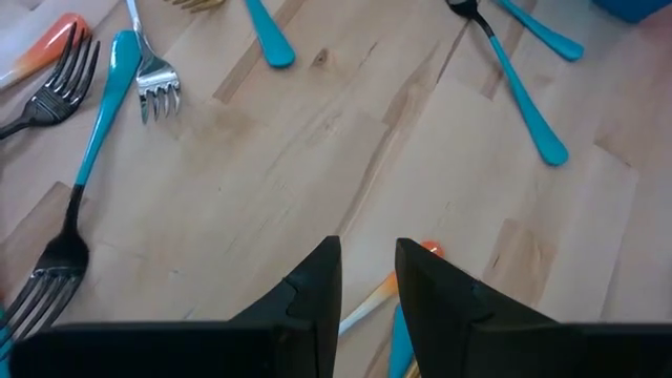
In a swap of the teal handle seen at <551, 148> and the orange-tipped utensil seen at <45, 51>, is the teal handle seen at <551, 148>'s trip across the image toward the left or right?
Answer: Left.
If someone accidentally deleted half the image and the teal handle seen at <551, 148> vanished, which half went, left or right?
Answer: Right.
